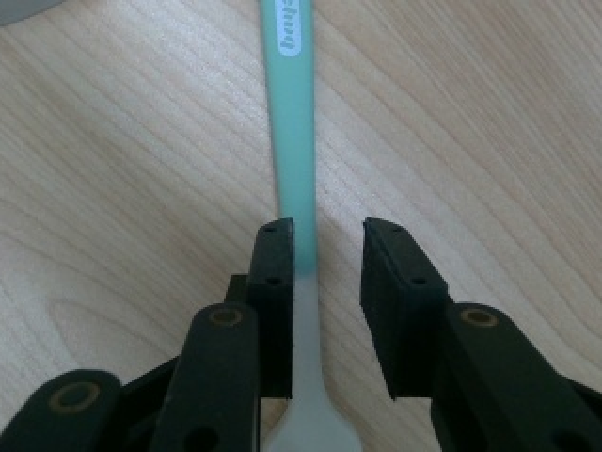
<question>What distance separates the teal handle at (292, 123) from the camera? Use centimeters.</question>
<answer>about 12.2 cm</answer>
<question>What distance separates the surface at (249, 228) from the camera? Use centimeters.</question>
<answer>about 12.6 cm</answer>
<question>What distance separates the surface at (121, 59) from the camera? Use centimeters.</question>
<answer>about 11.9 cm</answer>
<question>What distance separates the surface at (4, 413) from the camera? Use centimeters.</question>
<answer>about 12.0 cm</answer>
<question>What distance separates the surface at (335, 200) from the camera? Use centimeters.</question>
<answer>about 12.8 cm</answer>
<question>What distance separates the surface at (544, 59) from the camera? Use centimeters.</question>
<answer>about 13.4 cm</answer>
